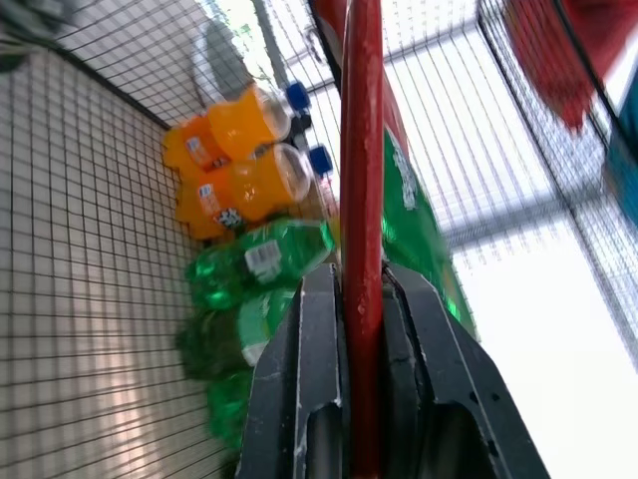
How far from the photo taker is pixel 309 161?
43.4cm

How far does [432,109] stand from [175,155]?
464 mm

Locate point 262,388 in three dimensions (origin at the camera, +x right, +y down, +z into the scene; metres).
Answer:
(-0.008, 0.023, 0.062)

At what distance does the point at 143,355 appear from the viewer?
0.309 m

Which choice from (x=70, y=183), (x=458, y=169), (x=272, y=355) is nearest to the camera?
(x=272, y=355)

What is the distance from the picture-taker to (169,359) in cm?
33.5

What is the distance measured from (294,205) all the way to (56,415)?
26.4 cm

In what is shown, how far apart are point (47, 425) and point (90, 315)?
7.5 cm

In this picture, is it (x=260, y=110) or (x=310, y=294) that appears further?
(x=260, y=110)

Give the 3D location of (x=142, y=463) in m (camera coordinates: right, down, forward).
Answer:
(-0.121, 0.157, 0.275)

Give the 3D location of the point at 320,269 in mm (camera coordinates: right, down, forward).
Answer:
(1, 7, 86)

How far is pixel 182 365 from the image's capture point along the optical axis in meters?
0.347

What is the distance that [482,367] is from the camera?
6.3cm

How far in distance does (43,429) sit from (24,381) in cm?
2.9

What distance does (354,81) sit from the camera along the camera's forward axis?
0.075 metres

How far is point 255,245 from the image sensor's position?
0.392m

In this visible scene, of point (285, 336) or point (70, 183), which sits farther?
point (70, 183)

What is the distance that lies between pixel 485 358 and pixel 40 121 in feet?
1.115

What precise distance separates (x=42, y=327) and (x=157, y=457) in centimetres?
12.8

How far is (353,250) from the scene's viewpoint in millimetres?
70

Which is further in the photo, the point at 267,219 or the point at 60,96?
the point at 267,219

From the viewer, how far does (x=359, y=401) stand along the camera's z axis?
0.067 metres

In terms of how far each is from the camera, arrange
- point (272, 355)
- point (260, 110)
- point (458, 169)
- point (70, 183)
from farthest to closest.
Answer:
point (458, 169)
point (260, 110)
point (70, 183)
point (272, 355)
